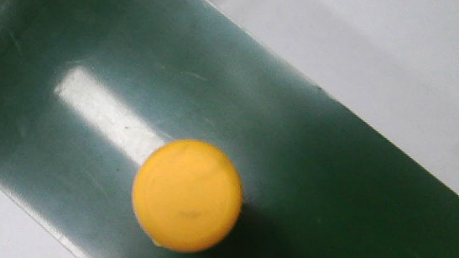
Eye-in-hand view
Seen from the camera, the long green belt at (x=25, y=76) lies at a depth of 9 inches.
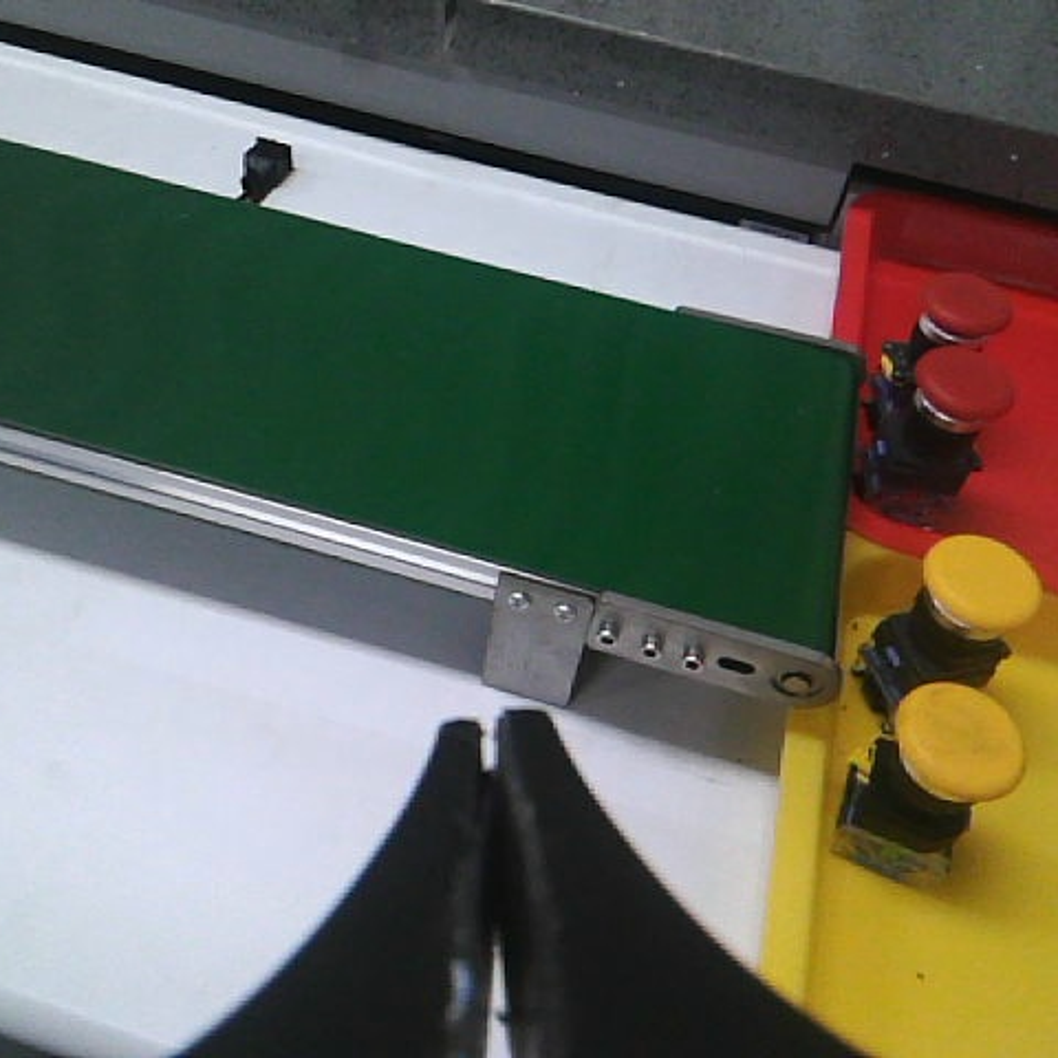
Seen from the camera, the metal bracket at (x=541, y=622) lies at a depth of 14 inches.
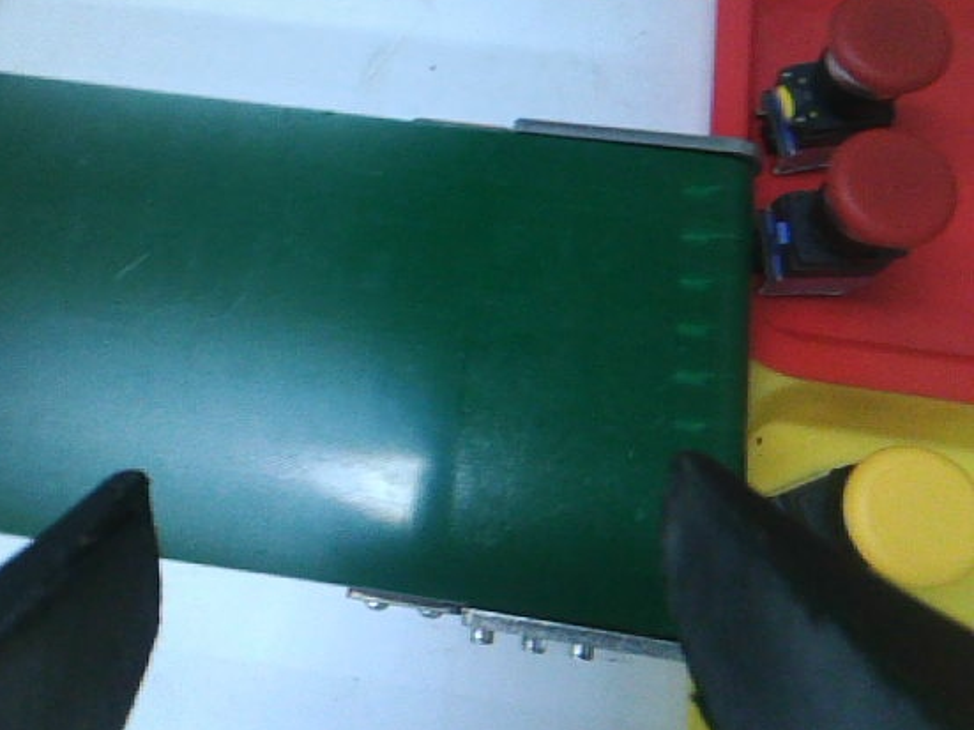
Seen from the camera, the red button at (x=890, y=188) lies at a depth of 11 inches.
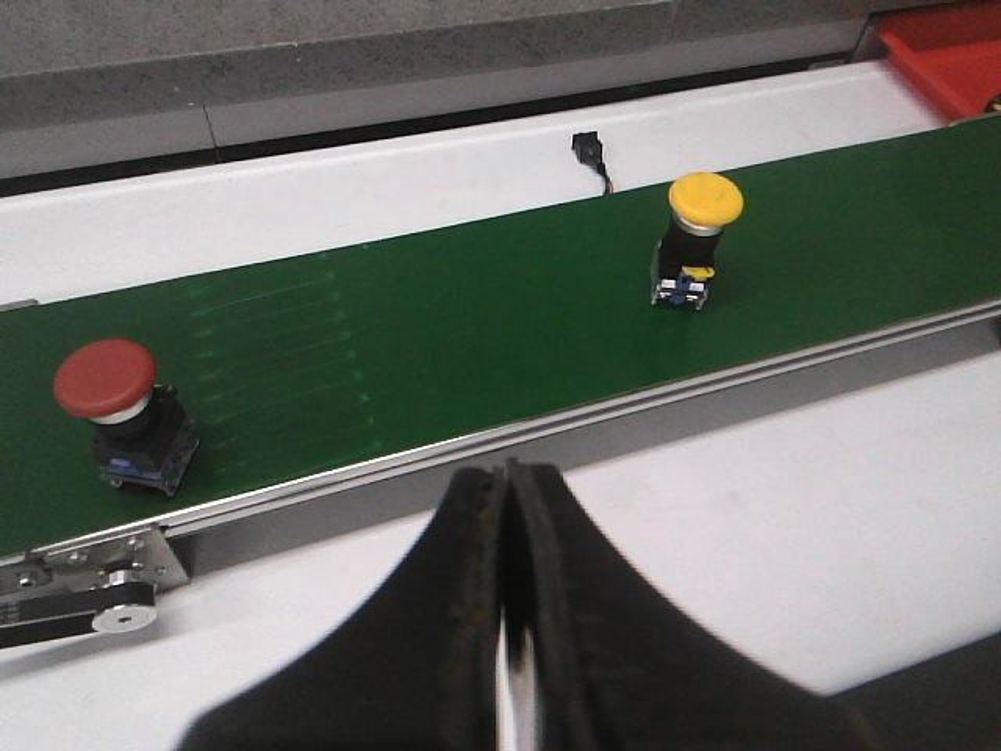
Seen from the camera, the yellow button at (x=707, y=199) lies at a depth of 15 inches.
